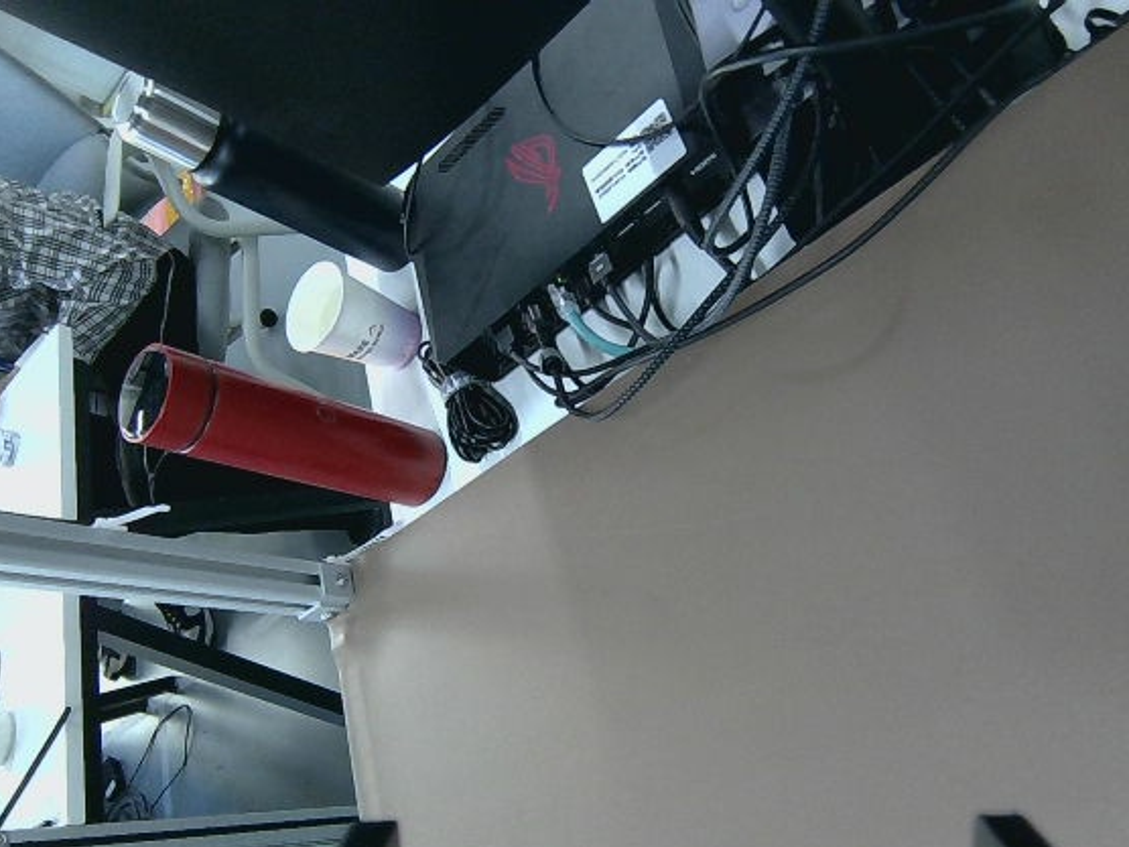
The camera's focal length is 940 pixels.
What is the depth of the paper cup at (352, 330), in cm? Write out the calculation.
Physical span ≈ 6.1 cm
Edge pixels: (348, 358), (361, 284)
Apparent span = √((361 − 348)² + (358 − 284)²) = 75 px
Distance = focal length × physical span ÷ apparent span = 940 × 6.1 ÷ 75 = 76.5 cm
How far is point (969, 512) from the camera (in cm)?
43.2
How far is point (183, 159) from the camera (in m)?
0.685
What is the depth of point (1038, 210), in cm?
43.5
